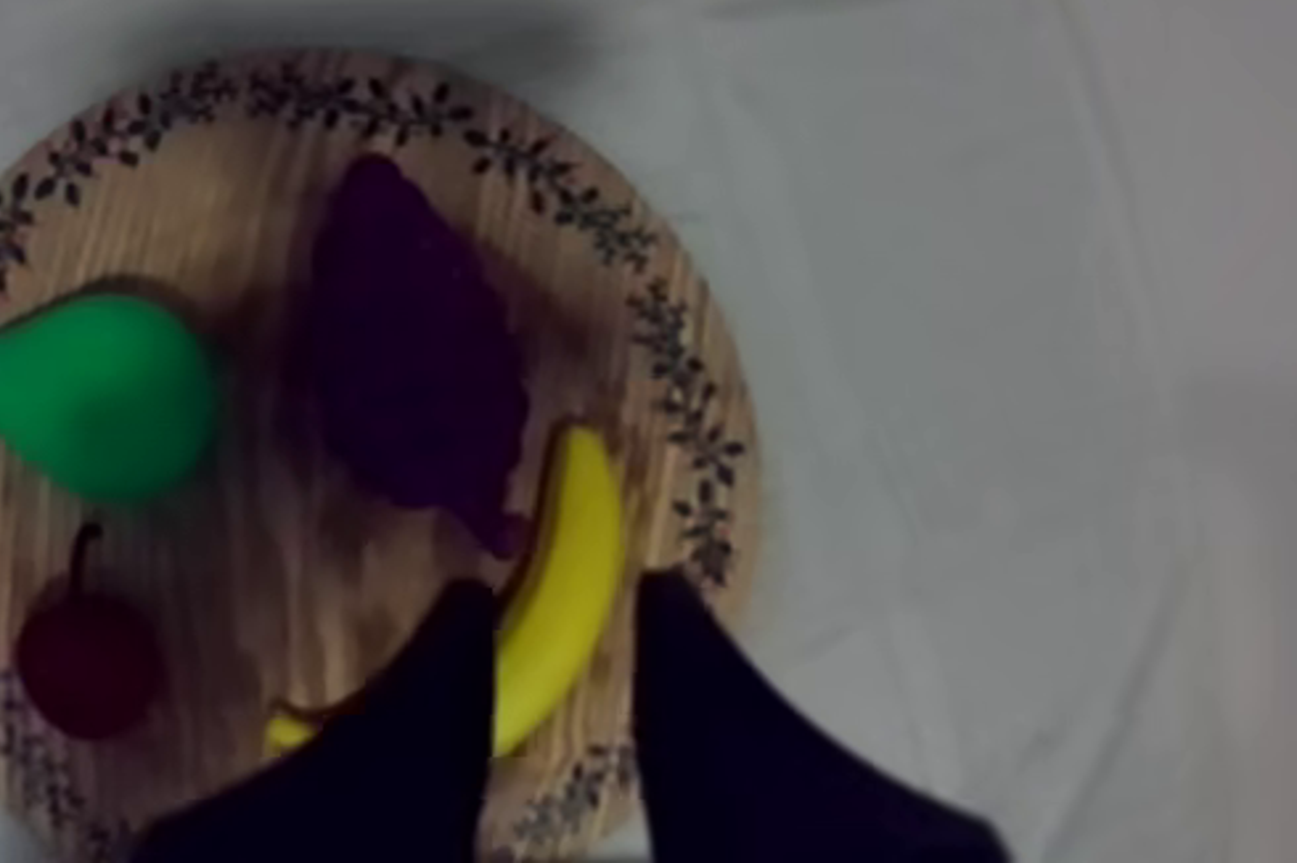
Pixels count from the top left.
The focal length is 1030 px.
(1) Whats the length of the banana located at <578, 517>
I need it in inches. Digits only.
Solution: 3.9
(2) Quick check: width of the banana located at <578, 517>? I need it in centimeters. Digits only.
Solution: 3.0
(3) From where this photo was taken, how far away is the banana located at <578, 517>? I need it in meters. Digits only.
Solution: 0.325
